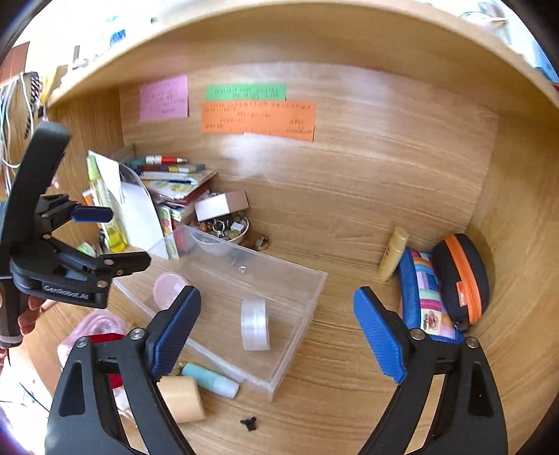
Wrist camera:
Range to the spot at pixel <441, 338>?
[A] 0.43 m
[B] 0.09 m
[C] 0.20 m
[C]
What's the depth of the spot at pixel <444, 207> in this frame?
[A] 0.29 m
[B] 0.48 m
[A]
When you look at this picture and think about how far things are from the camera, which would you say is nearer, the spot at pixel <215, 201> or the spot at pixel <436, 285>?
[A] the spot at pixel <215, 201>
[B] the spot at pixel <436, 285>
[B]
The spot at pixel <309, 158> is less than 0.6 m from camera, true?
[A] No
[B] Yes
[B]
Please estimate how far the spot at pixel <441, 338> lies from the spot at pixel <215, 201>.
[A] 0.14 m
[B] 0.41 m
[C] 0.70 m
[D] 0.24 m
[B]
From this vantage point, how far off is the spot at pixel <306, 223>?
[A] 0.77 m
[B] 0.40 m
[B]
